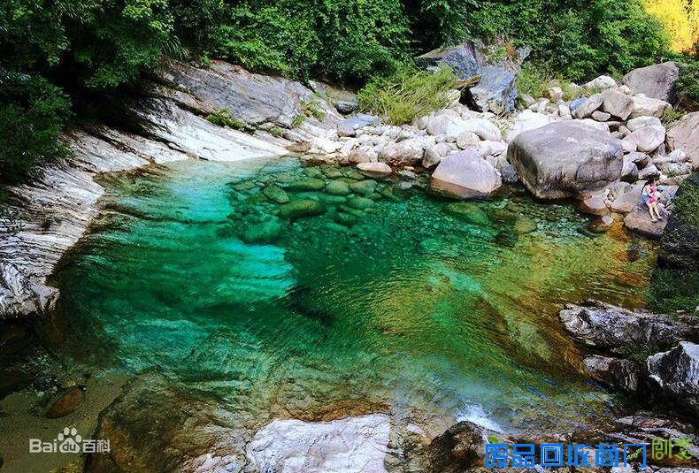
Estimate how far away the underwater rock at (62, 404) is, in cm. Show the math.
Edges: (50, 418), (81, 387)
Physical span ≈ 38.8 cm
Apparent span = √((81 - 50)² + (418 - 387)²) = 44 px
Focal length ≈ 420 px
Depth = focal length × physical span / apparent span = 420 × 38.8 / 44 = 370.4 cm
